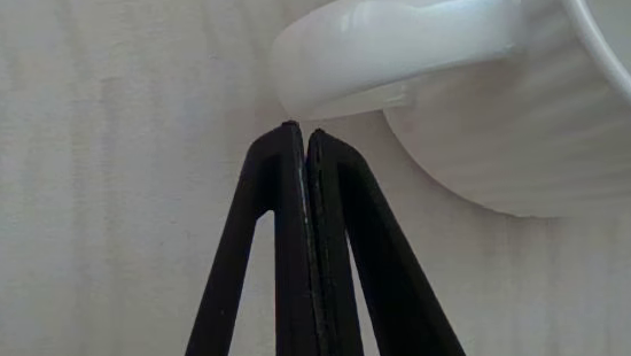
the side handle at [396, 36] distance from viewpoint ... 13 cm.
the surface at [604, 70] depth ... 12 cm.
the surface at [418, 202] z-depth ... 21 cm.
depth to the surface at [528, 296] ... 21 cm.
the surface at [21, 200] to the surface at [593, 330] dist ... 16 cm.
